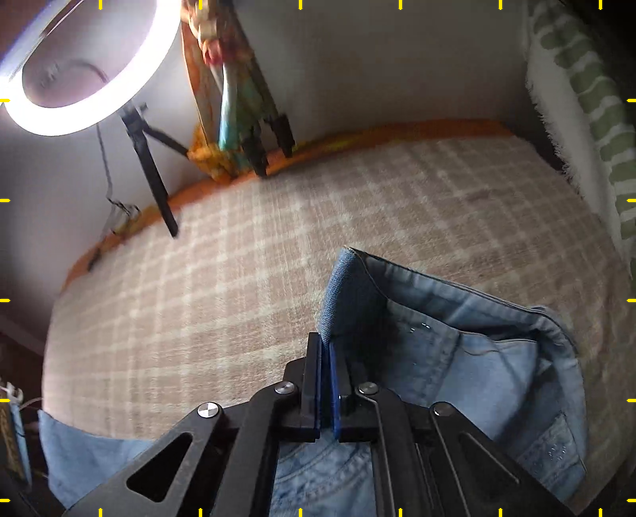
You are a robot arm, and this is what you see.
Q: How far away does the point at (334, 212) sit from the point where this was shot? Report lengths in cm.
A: 27.6 cm.
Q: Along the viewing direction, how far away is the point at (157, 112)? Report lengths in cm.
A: 25.0 cm.
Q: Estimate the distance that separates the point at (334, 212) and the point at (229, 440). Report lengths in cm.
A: 25.2 cm.
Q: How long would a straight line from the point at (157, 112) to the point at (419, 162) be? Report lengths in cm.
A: 39.4 cm.
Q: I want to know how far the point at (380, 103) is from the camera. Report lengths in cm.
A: 34.4 cm.
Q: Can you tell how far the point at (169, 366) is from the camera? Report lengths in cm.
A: 21.5 cm.
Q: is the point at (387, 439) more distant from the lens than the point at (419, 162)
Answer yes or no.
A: No.
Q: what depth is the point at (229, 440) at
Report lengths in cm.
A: 6.0 cm.
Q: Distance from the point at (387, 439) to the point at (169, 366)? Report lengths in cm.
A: 24.8 cm.
